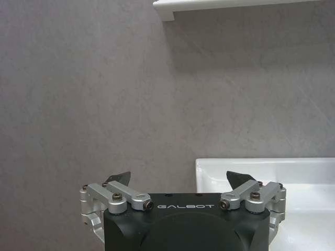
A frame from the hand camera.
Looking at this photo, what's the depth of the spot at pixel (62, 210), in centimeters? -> 70.7
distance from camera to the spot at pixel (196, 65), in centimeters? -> 51.8
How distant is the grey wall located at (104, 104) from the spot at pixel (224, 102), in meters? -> 0.326
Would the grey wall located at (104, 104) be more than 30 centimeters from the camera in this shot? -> Yes.
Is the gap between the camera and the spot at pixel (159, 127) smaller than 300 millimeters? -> No.
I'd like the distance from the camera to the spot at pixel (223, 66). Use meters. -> 0.512
